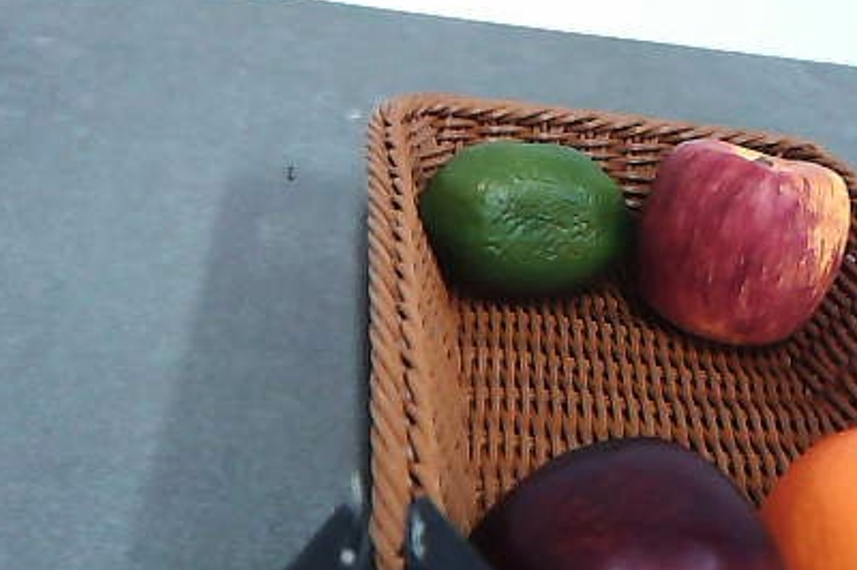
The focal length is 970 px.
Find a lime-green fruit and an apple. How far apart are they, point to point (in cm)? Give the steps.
Lime-green fruit: at (528, 221), depth ~ 34.5 cm
Apple: at (742, 228), depth ~ 32.9 cm
Offset across the image ~ 7.0 cm
Depth offset = 34.5 - 32.9 = 1.6 cm
Straight-line distance = sqrt(offset across the image**2 + depth offset**2) = sqrt(7.0**2 + 1.6**2) = 7.2 cm
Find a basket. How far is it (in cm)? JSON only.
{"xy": [485, 384], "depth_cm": 32.7}
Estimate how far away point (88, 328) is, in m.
0.35
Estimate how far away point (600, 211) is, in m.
0.35
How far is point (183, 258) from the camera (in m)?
0.39
